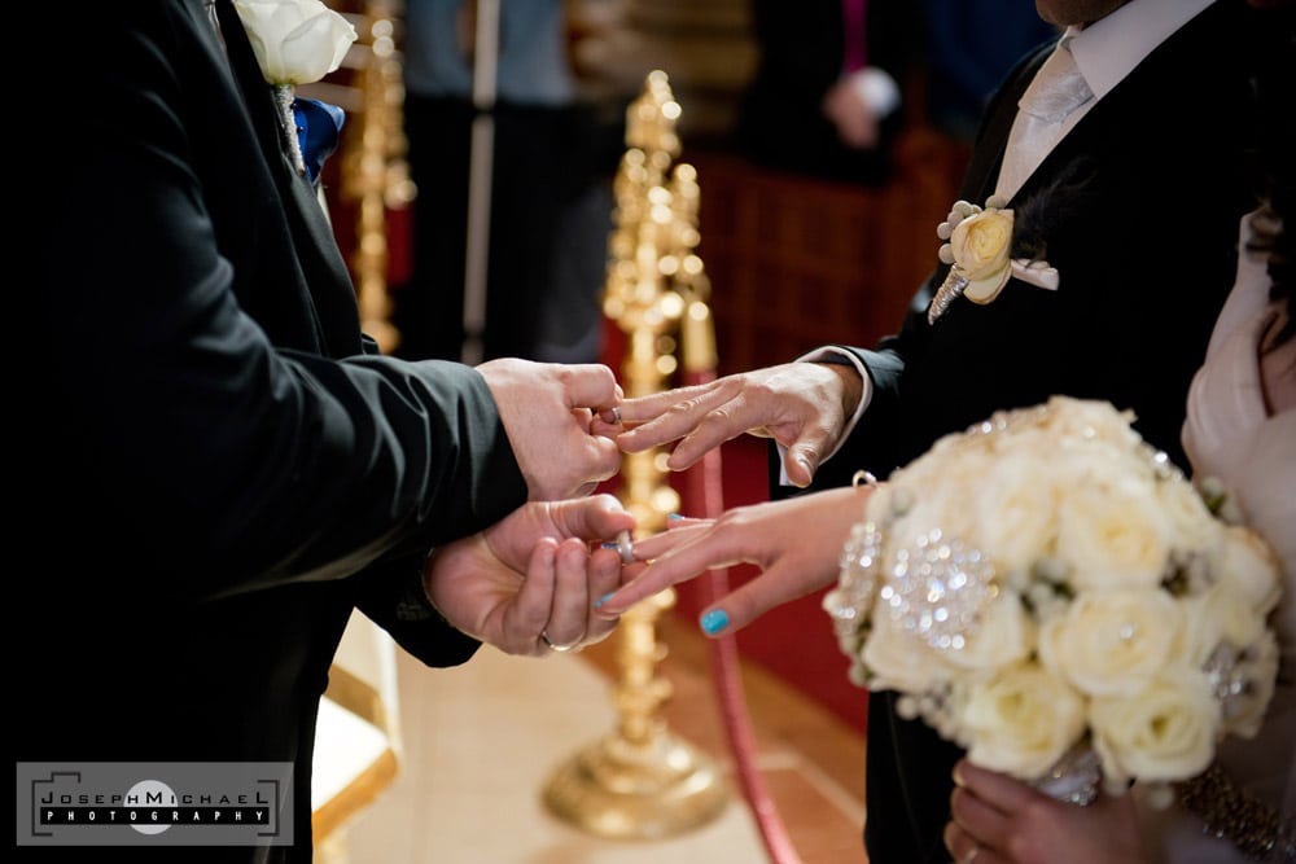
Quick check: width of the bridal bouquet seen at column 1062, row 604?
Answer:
Approximately 24.3cm.
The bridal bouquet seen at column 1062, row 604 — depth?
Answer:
Approximately 116.1cm.
